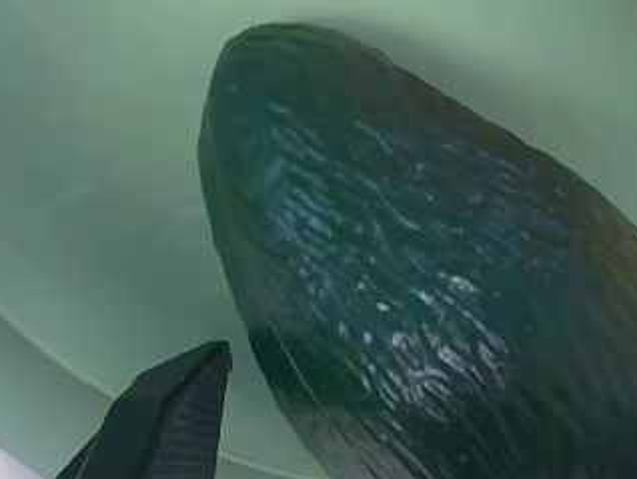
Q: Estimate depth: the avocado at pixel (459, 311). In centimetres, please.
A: Its depth is about 9.6 centimetres.
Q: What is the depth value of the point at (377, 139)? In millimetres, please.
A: Estimated at 108 millimetres.
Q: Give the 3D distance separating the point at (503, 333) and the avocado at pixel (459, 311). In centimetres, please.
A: That's roughly 0.6 centimetres.
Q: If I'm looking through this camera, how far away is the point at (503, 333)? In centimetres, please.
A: The point at (503, 333) sits about 9.4 centimetres away.
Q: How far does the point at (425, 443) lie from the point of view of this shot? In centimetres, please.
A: Its depth is about 9.6 centimetres.
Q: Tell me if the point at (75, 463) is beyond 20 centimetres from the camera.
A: Nope
